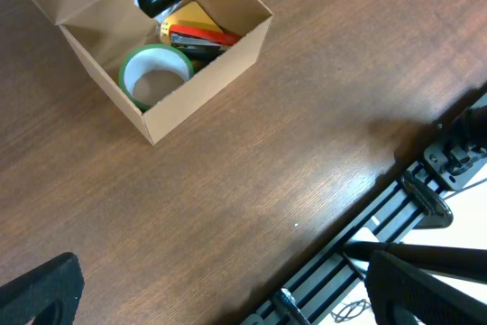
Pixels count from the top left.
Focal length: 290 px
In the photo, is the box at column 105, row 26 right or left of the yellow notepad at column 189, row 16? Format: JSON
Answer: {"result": "left"}
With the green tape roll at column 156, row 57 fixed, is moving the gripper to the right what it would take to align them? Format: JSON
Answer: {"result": false}
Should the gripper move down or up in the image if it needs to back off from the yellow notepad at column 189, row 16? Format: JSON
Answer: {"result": "down"}
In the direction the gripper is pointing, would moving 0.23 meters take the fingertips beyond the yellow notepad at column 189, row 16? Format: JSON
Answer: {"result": false}
